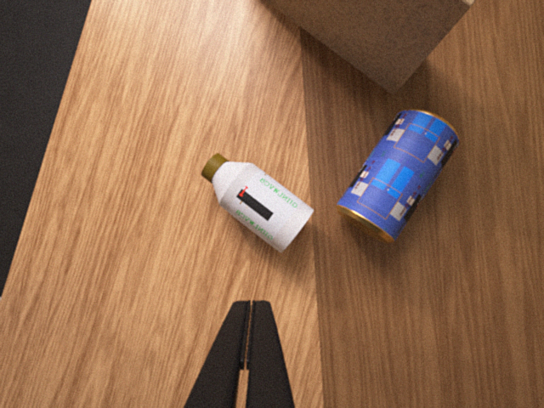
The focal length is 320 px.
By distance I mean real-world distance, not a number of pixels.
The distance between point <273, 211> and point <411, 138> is 14.4 centimetres.
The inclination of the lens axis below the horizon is 86°.
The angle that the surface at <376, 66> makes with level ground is 90°.
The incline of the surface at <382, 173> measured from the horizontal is 32°.
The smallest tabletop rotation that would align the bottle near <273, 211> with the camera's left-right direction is 38°.
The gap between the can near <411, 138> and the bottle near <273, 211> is 2.3 centimetres.
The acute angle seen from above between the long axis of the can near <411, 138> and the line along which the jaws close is 55°.
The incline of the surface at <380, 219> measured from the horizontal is 6°.
